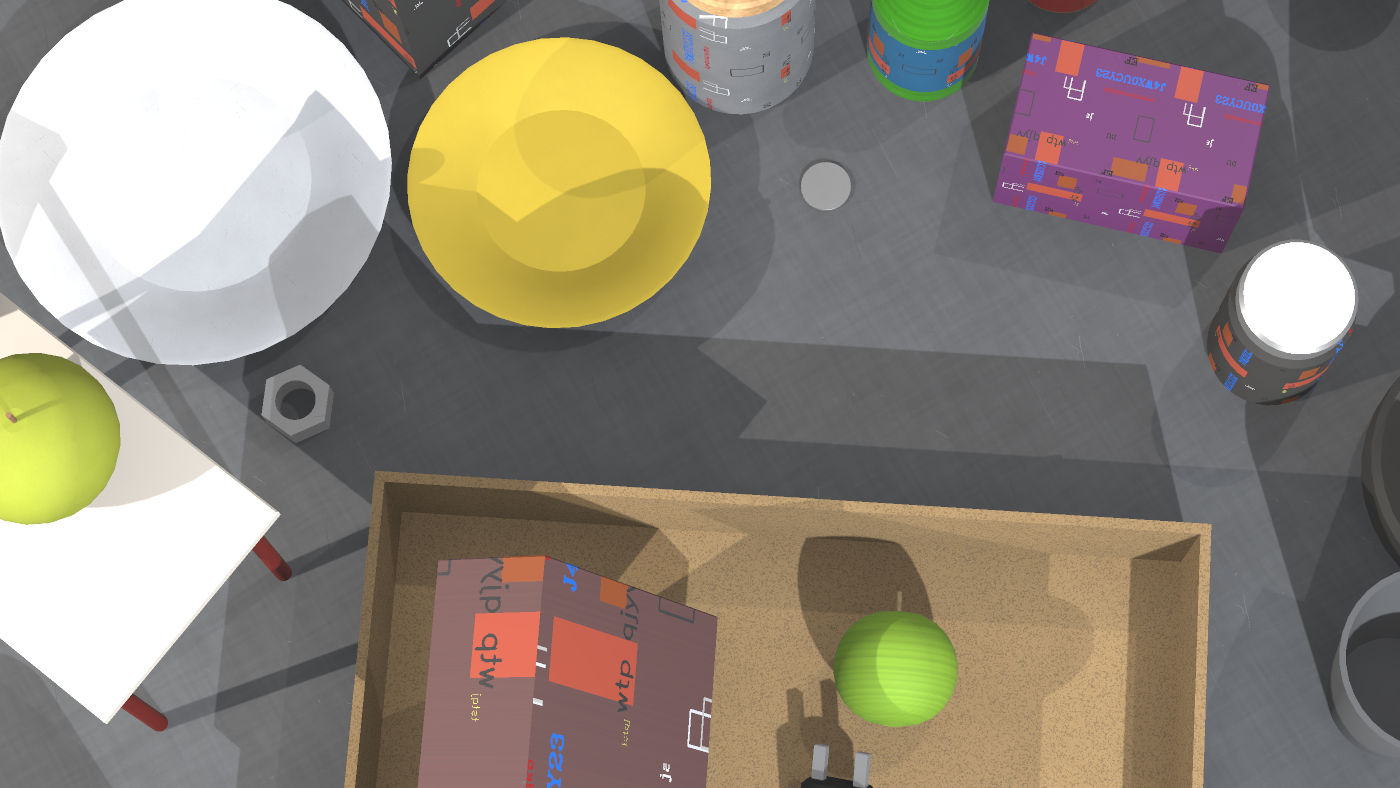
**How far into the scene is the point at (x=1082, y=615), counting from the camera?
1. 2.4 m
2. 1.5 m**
2.

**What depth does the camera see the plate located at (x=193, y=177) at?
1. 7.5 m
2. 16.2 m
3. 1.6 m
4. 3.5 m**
3.

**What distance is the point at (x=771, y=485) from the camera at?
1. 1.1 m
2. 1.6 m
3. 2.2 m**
2.

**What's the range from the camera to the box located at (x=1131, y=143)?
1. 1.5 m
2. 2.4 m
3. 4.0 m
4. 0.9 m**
1.

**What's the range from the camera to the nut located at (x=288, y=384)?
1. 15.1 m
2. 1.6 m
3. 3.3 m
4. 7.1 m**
2.

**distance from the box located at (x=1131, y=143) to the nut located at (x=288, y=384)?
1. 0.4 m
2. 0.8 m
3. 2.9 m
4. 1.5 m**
1.

